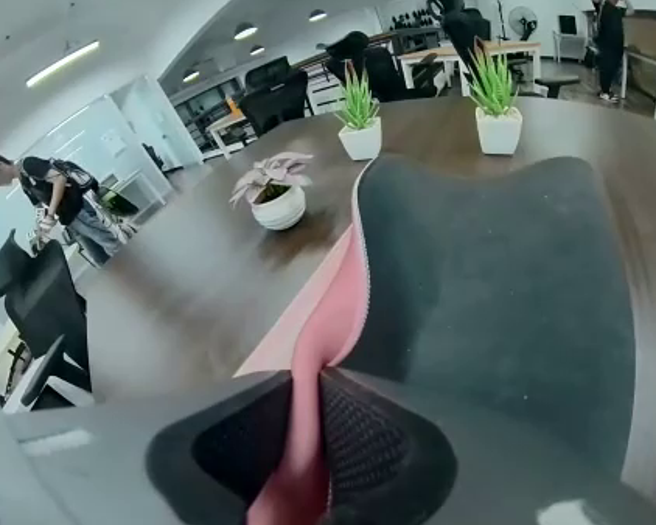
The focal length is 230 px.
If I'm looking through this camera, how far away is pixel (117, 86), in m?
2.596

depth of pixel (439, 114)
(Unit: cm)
37.8

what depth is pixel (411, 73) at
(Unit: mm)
1756

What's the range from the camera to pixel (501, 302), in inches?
4.7

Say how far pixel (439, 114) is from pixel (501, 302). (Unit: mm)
416

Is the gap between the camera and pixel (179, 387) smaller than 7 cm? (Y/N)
N.

